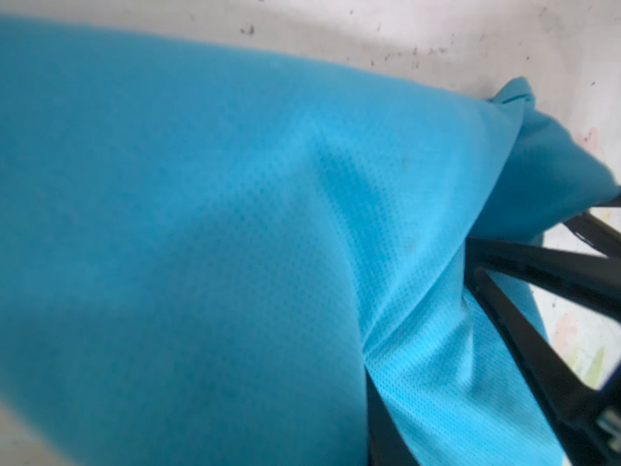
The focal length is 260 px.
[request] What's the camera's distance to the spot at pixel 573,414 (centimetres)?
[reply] about 8.0 cm
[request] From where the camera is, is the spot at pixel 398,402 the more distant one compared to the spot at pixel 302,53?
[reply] yes
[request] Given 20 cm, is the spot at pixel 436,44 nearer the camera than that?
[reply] yes
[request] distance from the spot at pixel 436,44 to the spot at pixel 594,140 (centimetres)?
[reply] about 15.8 cm
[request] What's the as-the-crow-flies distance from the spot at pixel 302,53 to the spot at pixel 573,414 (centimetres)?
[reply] about 13.4 cm
